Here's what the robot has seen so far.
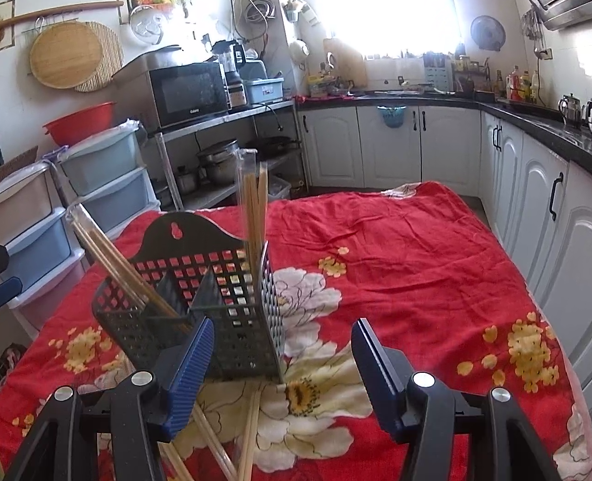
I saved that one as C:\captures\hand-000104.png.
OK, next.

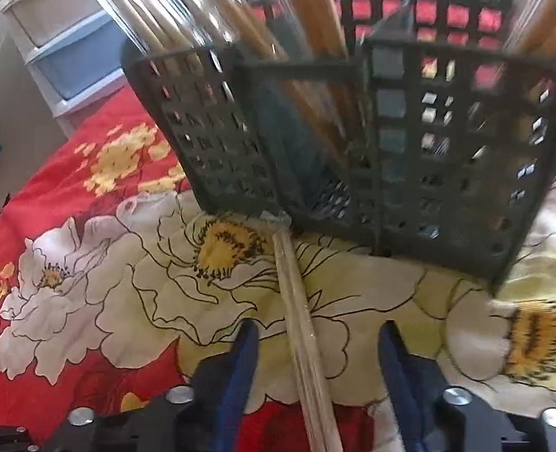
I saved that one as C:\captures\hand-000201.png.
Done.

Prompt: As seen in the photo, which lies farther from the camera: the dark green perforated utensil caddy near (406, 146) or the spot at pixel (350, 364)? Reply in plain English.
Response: Seen from the camera, of the dark green perforated utensil caddy near (406, 146) and the spot at pixel (350, 364) the further one is the spot at pixel (350, 364).

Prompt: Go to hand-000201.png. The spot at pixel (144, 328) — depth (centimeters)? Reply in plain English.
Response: The camera's distance to the spot at pixel (144, 328) comes out to 15.9 centimeters.

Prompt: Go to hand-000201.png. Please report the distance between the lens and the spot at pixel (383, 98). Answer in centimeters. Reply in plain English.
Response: The spot at pixel (383, 98) lies at roughly 9.3 centimeters from the camera.

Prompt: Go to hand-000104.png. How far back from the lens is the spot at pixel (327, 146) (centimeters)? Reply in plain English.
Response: Measured from the camera, the spot at pixel (327, 146) is 189.7 centimeters away.

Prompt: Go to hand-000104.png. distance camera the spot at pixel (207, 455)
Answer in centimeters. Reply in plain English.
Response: Along the camera's viewing axis, the spot at pixel (207, 455) is 18.3 centimeters out.

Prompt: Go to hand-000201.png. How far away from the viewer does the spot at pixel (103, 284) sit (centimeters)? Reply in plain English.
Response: The distance from the camera to the spot at pixel (103, 284) is 18.7 centimeters.

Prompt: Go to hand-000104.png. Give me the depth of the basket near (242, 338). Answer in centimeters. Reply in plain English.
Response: The basket near (242, 338) sits 22.3 centimeters from the camera.

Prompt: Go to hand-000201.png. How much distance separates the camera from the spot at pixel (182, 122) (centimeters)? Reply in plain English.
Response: Measured from the camera, the spot at pixel (182, 122) is 15.3 centimeters away.

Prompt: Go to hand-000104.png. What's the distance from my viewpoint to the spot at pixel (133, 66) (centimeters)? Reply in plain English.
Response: The spot at pixel (133, 66) is at a depth of 86.5 centimeters.

